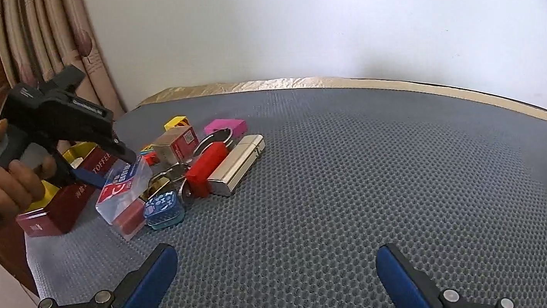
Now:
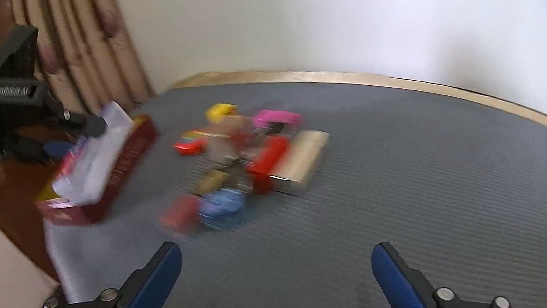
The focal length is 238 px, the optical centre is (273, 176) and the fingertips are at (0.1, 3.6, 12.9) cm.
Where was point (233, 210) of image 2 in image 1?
[171, 212]
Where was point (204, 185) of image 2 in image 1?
[152, 191]
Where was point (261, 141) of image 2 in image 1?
[204, 148]
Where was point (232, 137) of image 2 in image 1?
[179, 145]
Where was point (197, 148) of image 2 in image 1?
[151, 158]
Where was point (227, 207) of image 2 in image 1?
[166, 209]
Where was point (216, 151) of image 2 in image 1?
[166, 160]
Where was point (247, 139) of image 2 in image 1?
[192, 147]
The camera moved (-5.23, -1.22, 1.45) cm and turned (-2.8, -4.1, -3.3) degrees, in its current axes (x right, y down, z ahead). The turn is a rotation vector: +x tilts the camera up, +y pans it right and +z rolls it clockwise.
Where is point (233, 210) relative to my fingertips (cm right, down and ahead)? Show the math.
In image 1: (171, 212)
Lens distortion: too large to triangulate
Estimated depth ≈ 22.1 cm
Right of the camera ≈ -3.8 cm
Down from the camera ≈ 3.3 cm
Offset = (right, down, depth) - fingertips = (-3.8, 3.3, 22.1) - (0.1, 3.6, 12.9) = (-3.9, -0.3, 9.2) cm
Is that point where the fingertips would close? no
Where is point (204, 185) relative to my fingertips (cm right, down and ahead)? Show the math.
In image 1: (152, 191)
Lens distortion: too large to triangulate
Estimated depth ≈ 25.5 cm
Right of the camera ≈ -7.6 cm
Down from the camera ≈ 1.0 cm
Offset = (right, down, depth) - fingertips = (-7.6, 1.0, 25.5) - (0.1, 3.6, 12.9) = (-7.7, -2.6, 12.6) cm
Is that point where the fingertips would close? no
